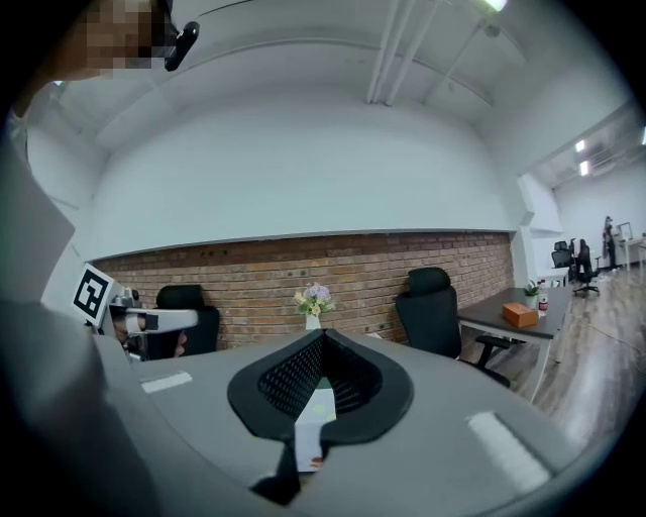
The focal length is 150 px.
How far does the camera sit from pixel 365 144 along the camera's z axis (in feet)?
3.28

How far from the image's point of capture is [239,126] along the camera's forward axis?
93.8cm

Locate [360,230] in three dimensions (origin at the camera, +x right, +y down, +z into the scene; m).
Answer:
(0.218, -0.150, 0.900)

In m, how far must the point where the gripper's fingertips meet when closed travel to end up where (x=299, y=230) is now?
0.79

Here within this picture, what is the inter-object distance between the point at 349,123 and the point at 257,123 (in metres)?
0.76

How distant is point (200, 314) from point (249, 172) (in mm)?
996

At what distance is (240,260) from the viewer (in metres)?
0.94

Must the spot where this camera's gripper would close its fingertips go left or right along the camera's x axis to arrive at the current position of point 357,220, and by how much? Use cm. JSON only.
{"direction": "right", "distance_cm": 20.8}

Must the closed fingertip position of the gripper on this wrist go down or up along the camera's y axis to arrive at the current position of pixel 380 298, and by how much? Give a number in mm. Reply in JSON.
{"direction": "down", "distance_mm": 237}

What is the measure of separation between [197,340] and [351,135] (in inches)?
71.17

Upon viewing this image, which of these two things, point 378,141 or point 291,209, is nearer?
point 291,209

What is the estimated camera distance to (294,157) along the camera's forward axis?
93.1cm

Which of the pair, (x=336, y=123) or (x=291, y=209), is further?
(x=336, y=123)

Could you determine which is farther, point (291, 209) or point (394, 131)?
point (394, 131)

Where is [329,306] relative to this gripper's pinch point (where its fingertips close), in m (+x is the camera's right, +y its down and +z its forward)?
(0.032, 0.208, 0.650)

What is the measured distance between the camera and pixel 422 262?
1.04 m

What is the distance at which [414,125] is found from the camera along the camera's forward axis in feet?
3.63

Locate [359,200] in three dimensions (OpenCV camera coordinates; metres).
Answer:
(0.222, -0.348, 0.920)

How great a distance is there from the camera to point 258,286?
3.038ft

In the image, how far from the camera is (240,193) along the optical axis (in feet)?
2.83

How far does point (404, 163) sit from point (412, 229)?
55.1 cm

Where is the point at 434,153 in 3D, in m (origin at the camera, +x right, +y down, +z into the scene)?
(1.010, -0.934, 1.069)

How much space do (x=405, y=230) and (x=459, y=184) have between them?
0.85 metres

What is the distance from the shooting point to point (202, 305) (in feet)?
2.67

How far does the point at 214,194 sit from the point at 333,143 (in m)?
0.91
